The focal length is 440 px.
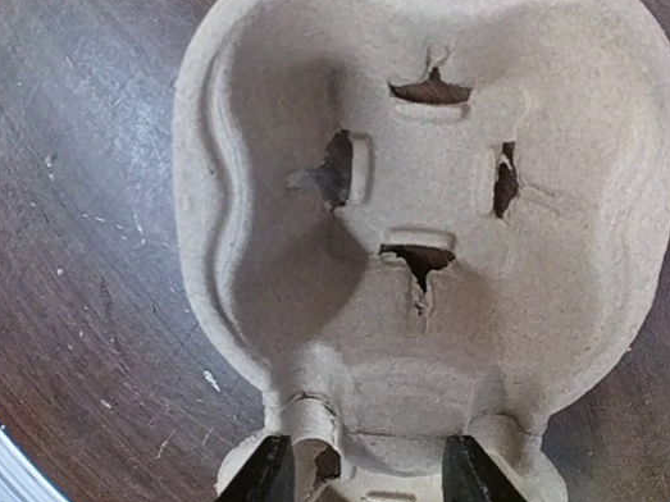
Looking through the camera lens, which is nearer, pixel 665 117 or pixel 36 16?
pixel 665 117

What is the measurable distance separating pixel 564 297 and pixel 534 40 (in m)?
0.059

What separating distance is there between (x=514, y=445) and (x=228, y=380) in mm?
103

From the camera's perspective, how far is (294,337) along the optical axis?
10.6cm

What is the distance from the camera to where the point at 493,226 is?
0.120 meters

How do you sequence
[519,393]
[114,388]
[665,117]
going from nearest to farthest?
[665,117] → [519,393] → [114,388]

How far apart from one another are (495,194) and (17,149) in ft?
0.588

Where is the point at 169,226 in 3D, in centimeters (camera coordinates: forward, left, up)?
(13.8, 5.5, 0.8)

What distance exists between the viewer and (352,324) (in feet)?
0.356

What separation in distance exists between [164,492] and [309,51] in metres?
0.208

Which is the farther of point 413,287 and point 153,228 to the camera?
point 153,228

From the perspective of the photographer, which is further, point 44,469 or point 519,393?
point 44,469

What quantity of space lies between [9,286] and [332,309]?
0.160 metres

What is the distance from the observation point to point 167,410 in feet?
0.542

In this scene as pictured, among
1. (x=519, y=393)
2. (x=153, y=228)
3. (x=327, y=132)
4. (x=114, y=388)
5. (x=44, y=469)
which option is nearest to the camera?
(x=519, y=393)

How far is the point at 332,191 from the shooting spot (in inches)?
4.92

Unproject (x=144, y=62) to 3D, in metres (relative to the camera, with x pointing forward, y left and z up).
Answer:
(0.123, 0.063, 0.060)

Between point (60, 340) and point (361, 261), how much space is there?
0.464 feet

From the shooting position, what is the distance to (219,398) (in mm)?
157

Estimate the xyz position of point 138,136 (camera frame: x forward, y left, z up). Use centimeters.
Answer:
(13.1, 6.5, 3.7)

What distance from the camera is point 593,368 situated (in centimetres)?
8.3

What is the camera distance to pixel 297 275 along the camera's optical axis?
11.3cm

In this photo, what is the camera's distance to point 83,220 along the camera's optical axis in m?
0.144
